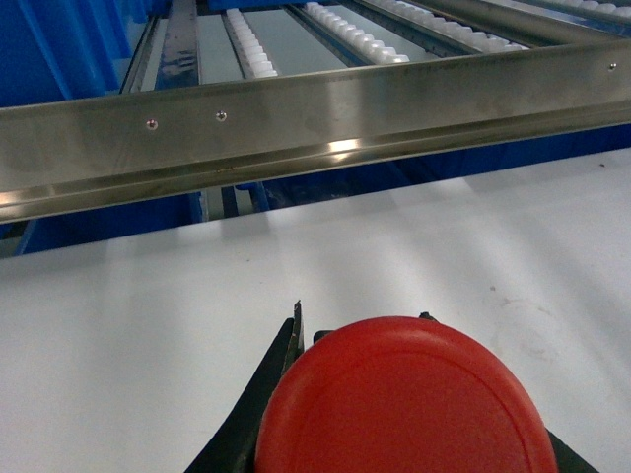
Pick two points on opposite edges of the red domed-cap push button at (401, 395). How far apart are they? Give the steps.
True span ≈ 3.9 cm
Endpoints: (273, 395), (526, 395)
Apparent span = 526 − 273 = 253 px
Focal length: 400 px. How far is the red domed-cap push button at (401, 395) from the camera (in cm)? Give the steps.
Distance = focal length × true span ÷ apparent span = 400 × 3.9 ÷ 253 = 6.2 cm
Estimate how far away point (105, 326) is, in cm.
36.6
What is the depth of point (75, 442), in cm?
30.1
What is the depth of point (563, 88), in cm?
40.9
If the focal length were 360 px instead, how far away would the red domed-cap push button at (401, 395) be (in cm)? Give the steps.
Distance = focal length × true span ÷ apparent span = 360 × 3.9 ÷ 253 = 5.5 cm
